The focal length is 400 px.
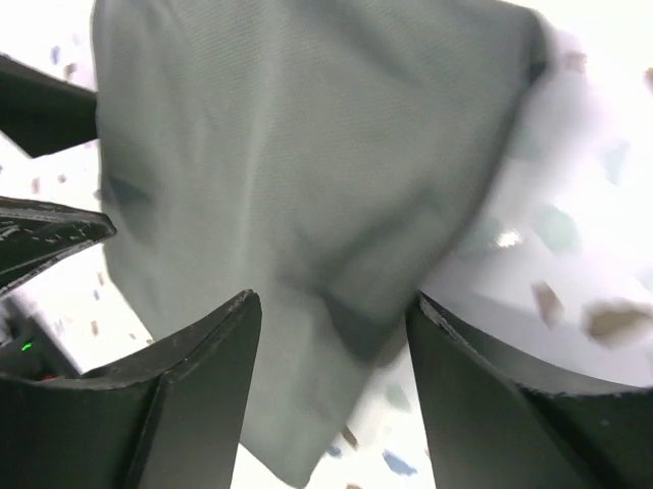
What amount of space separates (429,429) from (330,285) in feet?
0.200

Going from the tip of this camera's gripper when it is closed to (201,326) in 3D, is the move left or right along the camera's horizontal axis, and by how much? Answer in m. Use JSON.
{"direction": "left", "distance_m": 0.033}

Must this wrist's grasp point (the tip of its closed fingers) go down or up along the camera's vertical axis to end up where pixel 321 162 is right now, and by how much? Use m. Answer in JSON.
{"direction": "up", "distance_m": 0.049}

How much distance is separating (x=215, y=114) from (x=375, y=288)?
0.336 ft

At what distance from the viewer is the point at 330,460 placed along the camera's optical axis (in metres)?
0.223

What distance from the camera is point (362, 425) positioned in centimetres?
20.0

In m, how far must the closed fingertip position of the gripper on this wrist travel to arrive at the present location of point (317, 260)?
0.015

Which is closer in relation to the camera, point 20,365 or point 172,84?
point 172,84

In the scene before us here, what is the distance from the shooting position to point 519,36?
0.333 feet

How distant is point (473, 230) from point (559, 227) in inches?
1.06

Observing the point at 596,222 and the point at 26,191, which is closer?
the point at 596,222

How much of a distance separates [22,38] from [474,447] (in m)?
0.418

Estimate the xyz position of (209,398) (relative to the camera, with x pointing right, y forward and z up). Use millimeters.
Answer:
(-29, 92, -34)

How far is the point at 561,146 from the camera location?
0.118m

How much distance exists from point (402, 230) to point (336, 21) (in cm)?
6.9

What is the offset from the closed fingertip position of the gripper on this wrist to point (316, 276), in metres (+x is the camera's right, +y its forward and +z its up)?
(-0.005, 0.005, 0.008)

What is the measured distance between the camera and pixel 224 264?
196mm

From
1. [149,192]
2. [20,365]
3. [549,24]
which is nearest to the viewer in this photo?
[549,24]

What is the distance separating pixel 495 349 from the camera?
0.292 ft

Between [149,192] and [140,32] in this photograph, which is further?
[149,192]

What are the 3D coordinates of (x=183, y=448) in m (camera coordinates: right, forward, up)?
(-0.029, 0.077, -0.038)

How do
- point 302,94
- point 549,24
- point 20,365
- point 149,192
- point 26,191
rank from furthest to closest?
point 20,365 → point 26,191 → point 149,192 → point 302,94 → point 549,24

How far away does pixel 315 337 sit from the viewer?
0.535 feet

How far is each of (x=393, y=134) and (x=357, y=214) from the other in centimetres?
2.9

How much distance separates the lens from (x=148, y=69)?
19.4 centimetres

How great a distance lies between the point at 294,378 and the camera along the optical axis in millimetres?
174

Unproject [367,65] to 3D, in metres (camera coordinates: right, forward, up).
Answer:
(0.010, 0.123, 0.057)
